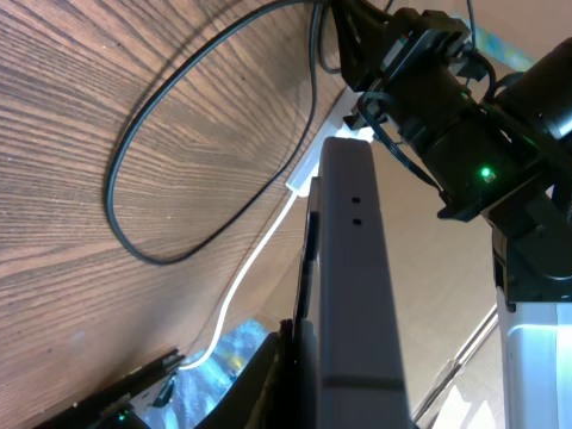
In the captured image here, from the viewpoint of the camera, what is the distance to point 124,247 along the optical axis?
0.298 m

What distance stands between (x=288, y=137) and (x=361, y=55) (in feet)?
0.516

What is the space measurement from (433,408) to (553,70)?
821 mm

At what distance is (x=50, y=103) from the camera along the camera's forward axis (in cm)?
18.0

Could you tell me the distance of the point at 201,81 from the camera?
256mm

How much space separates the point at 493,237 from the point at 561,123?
8.7 centimetres

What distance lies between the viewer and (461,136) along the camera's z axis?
0.260m

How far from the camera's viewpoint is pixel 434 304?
2.778 ft

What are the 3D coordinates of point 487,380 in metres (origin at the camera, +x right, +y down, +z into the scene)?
(0.442, 0.364, 0.812)

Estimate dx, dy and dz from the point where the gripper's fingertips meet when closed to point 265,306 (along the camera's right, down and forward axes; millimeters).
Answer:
(-56, 193, 863)

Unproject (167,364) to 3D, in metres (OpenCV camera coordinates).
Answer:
(-0.158, 0.200, 0.528)

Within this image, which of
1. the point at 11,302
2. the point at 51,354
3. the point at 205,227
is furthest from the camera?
the point at 205,227

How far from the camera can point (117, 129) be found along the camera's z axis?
22.1cm

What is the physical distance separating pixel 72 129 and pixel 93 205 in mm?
60

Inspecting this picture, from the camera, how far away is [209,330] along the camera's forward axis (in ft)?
2.146

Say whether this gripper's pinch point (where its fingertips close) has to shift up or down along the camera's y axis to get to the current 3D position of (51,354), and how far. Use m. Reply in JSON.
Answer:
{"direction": "down", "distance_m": 0.073}

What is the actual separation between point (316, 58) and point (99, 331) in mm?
318

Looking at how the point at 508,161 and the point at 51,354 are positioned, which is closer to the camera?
the point at 508,161

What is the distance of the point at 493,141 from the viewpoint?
0.254 meters

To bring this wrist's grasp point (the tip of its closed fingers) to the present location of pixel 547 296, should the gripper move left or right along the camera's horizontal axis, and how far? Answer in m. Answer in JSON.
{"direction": "right", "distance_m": 0.167}

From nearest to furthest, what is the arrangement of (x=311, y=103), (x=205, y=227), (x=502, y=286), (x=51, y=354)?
(x=502, y=286)
(x=51, y=354)
(x=205, y=227)
(x=311, y=103)

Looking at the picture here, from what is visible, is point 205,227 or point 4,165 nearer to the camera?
point 4,165

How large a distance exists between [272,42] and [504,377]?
0.305 metres

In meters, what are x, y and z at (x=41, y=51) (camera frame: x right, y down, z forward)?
(-0.099, -0.066, 0.163)

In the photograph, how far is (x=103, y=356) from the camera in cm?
38.2

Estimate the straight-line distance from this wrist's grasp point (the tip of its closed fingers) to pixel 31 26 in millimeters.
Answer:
159

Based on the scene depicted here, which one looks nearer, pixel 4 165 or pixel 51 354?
pixel 4 165
